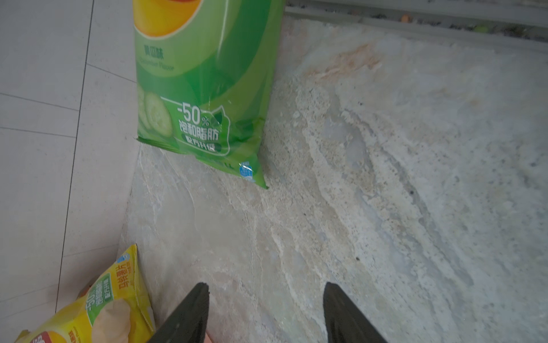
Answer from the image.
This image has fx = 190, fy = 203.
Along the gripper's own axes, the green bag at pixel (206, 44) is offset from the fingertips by 40 mm left, 105 mm up and 82 mm forward.
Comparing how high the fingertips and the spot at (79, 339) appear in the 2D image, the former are higher.
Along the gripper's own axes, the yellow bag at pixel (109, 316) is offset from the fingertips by 211 mm left, 178 mm down and 88 mm forward.
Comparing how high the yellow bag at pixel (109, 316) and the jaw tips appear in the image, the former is lower.
